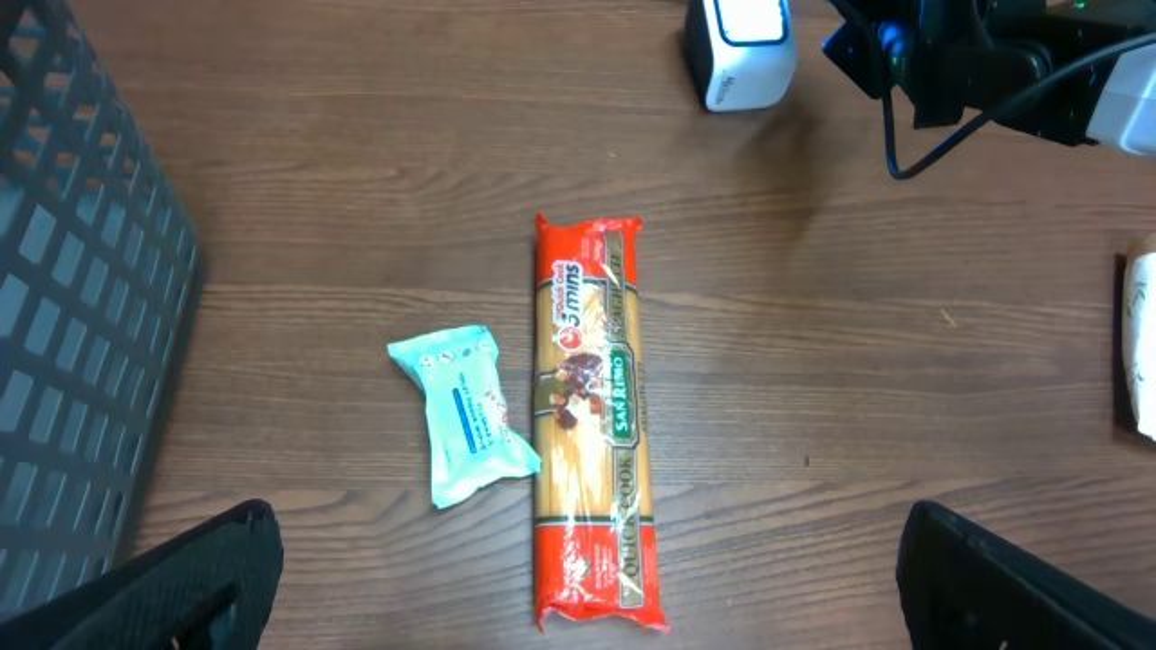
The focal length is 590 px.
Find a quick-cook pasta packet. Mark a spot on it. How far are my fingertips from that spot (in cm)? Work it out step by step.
Where the fingertips would meet: pixel (574, 534), depth ≈ 9.5 cm
Quick-cook pasta packet: pixel (596, 553), depth ≈ 38.6 cm
Ahead = object depth - fingertip depth = 38.6 - 9.5 = 29.1 cm
Right of the fingertips ≈ 1.2 cm
Down from the fingertips ≈ 11.6 cm
Distance = sqrt(ahead^2 + right^2 + down^2) = sqrt(29.1^2 + 1.2^2 + 11.6^2) = 31.3 cm
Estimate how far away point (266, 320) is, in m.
0.46
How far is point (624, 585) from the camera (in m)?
0.38
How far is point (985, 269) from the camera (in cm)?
56.1
